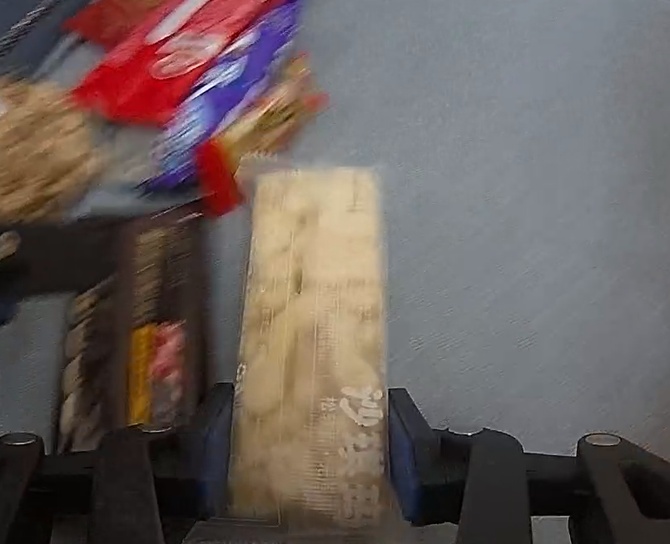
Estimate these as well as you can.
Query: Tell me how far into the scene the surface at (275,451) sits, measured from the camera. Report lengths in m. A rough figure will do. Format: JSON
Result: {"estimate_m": 0.12}
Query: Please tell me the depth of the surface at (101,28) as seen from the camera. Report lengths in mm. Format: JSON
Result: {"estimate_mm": 292}
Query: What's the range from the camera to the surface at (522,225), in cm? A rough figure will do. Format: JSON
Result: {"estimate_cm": 21}
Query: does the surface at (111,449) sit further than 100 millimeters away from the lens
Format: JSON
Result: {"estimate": false}
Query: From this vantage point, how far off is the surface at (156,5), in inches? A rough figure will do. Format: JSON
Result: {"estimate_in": 12}
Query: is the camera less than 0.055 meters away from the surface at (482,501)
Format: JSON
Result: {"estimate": false}
